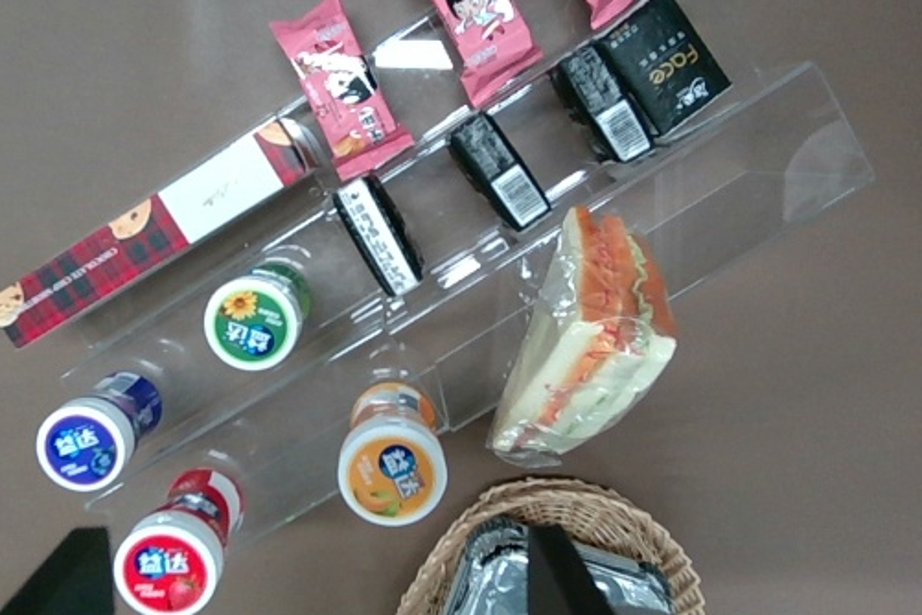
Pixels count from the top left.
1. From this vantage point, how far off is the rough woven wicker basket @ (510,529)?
It's 52.8 centimetres away.
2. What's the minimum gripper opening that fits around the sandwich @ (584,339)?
Maybe 6.8 centimetres.
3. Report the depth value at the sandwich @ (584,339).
Around 32.5 centimetres.
